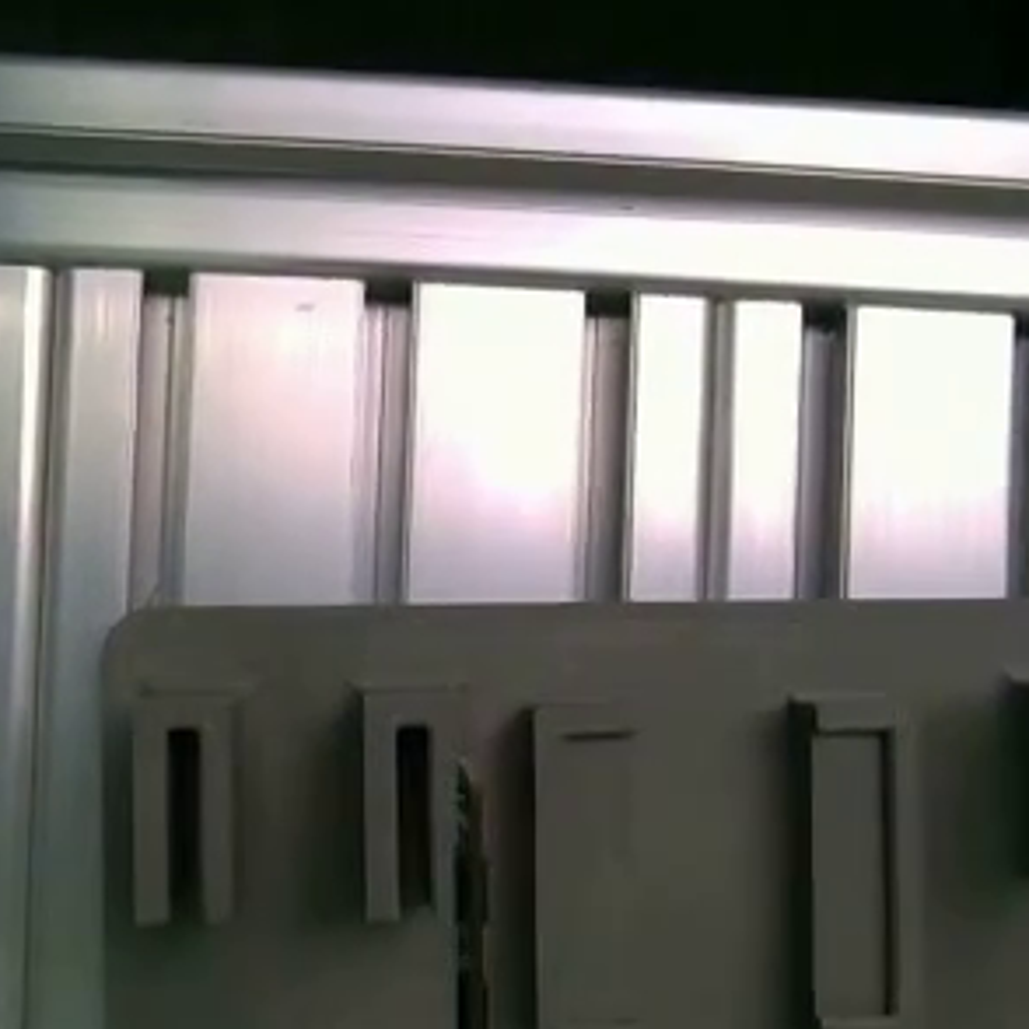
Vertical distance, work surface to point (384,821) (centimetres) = 2.5
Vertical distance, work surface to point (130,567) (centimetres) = 0.0
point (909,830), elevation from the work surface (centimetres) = 1.8
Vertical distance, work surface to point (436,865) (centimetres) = 2.2
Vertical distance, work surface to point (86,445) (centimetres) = 0.0
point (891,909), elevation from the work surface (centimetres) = 1.7
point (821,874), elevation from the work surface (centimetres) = 1.5
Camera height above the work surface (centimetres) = 24.4
